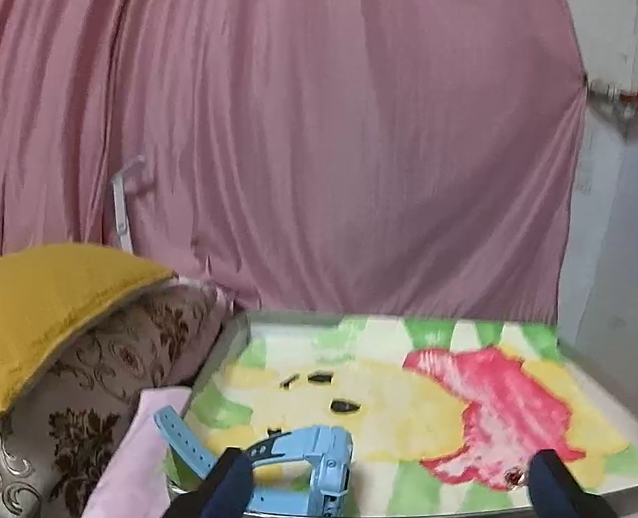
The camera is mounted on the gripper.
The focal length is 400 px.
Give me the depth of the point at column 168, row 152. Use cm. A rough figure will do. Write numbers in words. One hundred forty-five centimetres.
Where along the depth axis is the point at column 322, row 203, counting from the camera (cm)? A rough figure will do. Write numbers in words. One hundred forty-six centimetres.
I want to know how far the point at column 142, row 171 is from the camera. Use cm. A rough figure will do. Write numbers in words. One hundred forty-five centimetres.
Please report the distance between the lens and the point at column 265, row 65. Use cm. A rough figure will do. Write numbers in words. One hundred forty-one centimetres.
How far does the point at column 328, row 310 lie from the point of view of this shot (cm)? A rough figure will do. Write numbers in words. One hundred fifty-three centimetres.
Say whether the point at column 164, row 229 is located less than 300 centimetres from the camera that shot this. Yep.
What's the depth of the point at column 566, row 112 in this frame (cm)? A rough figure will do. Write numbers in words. One hundred thirty-three centimetres.
